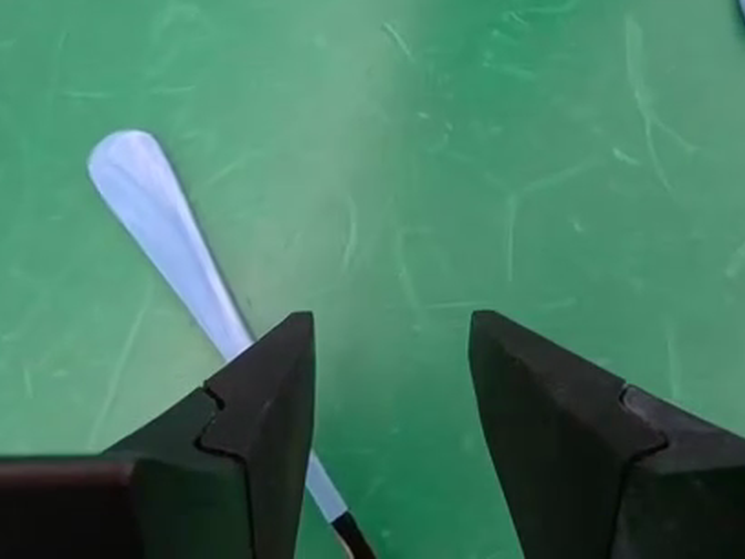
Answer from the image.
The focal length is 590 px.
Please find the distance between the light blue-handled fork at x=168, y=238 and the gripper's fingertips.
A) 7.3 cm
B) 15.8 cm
A
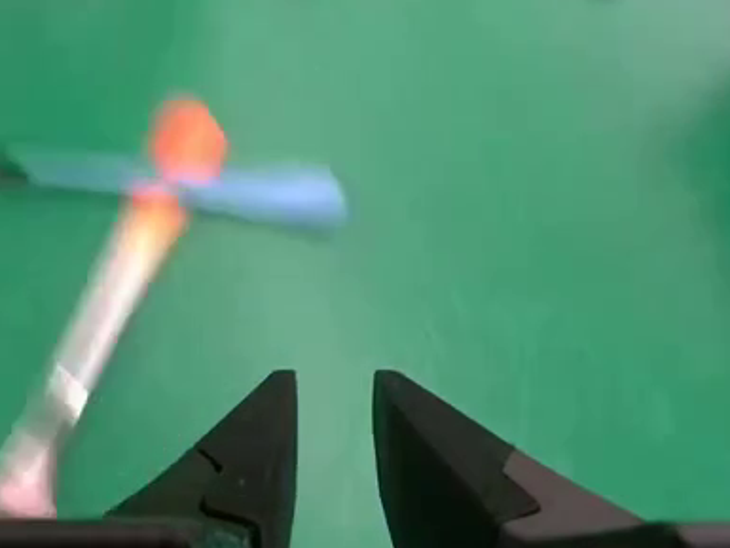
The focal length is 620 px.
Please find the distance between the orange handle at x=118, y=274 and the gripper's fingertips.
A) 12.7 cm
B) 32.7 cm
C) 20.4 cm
A
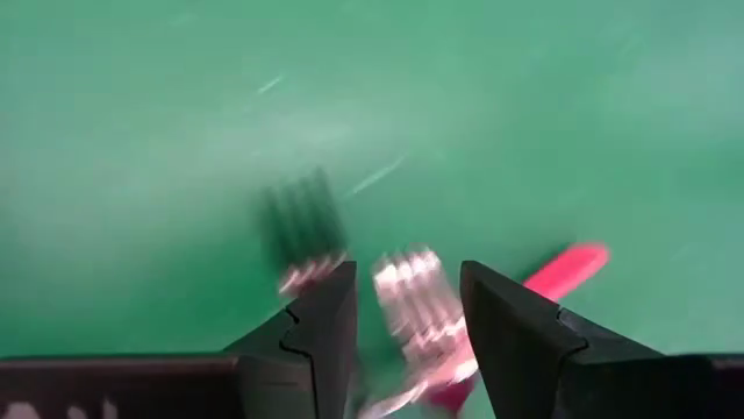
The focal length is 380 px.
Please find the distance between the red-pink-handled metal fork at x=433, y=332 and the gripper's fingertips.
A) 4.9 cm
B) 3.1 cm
A
